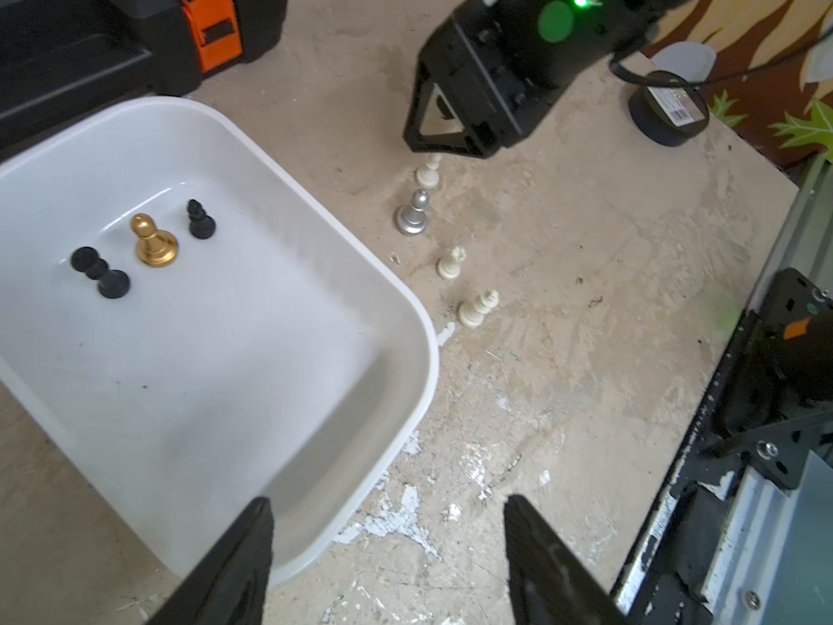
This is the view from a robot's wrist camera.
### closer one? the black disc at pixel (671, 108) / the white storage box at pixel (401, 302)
white storage box

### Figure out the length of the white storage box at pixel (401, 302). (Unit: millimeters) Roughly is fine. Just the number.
245

